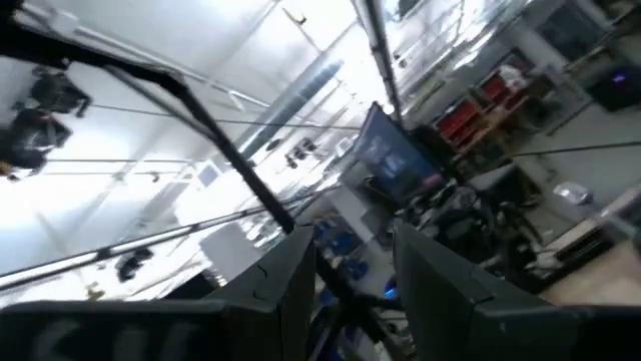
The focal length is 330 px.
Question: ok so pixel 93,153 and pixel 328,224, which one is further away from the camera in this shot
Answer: pixel 328,224

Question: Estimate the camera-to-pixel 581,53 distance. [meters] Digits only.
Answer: 4.25

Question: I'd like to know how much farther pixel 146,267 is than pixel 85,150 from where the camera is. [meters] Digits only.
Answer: 1.26

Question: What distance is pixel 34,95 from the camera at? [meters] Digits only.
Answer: 2.15

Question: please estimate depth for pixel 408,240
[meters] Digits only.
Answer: 0.09

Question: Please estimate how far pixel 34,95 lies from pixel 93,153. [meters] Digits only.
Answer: 0.75

